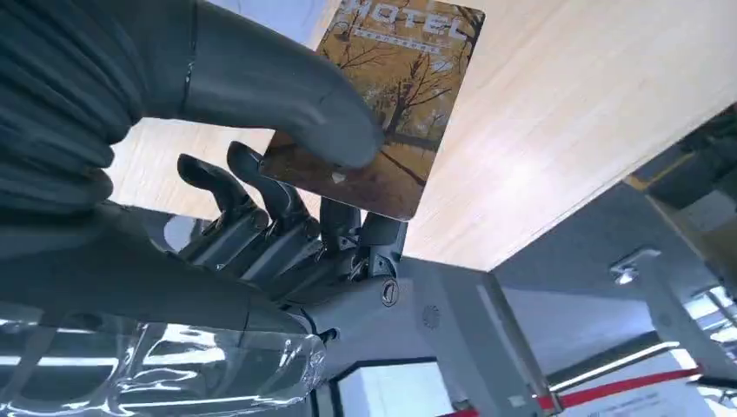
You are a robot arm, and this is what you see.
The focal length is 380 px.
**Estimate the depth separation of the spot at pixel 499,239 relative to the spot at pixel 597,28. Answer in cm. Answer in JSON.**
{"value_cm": 23.7}

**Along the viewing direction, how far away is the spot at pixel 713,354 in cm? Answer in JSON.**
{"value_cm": 253.5}

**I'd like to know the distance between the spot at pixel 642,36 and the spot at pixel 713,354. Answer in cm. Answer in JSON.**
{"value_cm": 327.5}

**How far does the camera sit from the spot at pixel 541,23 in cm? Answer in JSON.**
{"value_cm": 26.6}

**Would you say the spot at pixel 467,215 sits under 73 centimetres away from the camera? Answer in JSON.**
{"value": true}

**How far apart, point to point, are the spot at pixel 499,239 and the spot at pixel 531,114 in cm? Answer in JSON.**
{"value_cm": 22.3}

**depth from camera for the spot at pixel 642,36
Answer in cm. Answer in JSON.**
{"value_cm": 29.8}

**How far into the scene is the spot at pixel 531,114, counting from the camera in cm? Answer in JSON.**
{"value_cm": 33.8}

